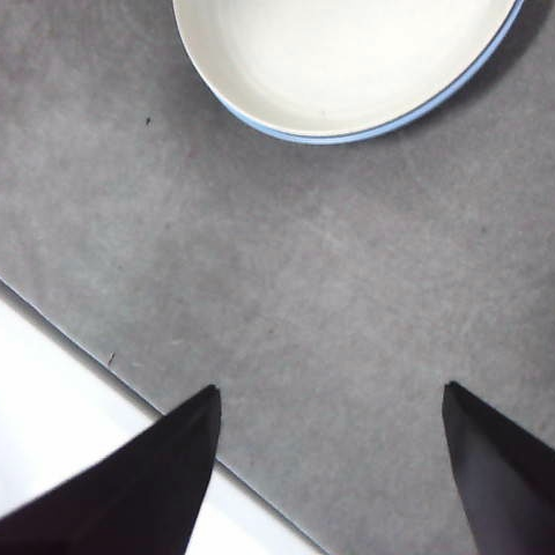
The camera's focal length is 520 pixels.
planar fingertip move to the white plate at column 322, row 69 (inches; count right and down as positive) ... [0, -3]
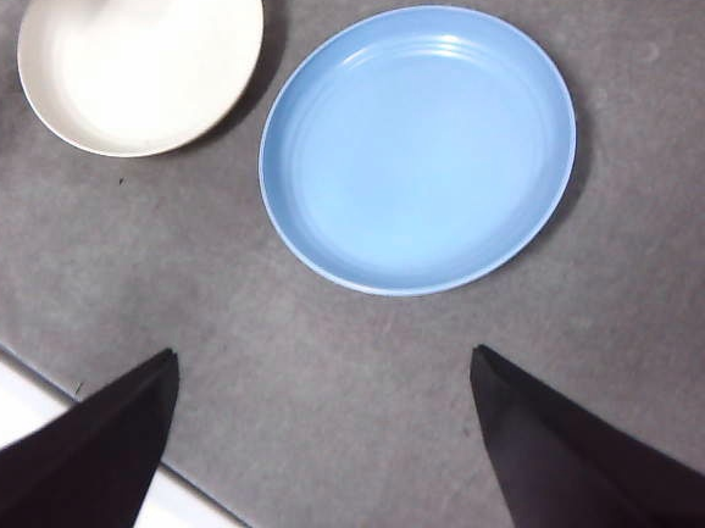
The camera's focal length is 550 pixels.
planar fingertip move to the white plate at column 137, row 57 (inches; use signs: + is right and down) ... [-6, -2]
